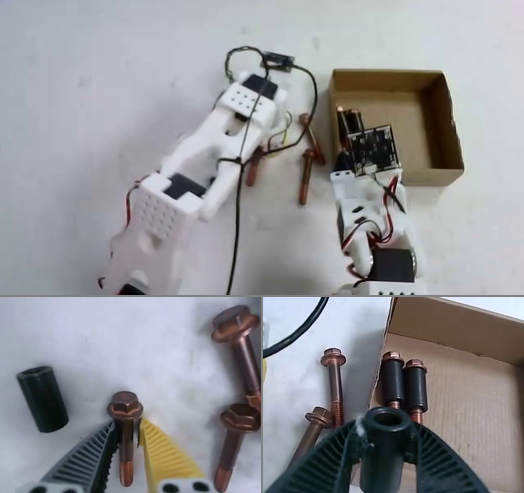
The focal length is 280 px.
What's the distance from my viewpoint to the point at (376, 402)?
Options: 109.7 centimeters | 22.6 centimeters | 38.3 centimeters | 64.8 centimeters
22.6 centimeters
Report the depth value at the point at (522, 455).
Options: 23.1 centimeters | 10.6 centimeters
23.1 centimeters
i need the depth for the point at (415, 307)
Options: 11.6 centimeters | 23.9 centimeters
23.9 centimeters
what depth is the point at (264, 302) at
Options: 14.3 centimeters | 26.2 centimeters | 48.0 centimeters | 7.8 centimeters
26.2 centimeters
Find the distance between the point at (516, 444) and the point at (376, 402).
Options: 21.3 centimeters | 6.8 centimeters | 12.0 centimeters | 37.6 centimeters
12.0 centimeters
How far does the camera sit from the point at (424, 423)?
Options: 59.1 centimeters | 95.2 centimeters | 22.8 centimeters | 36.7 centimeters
22.8 centimeters
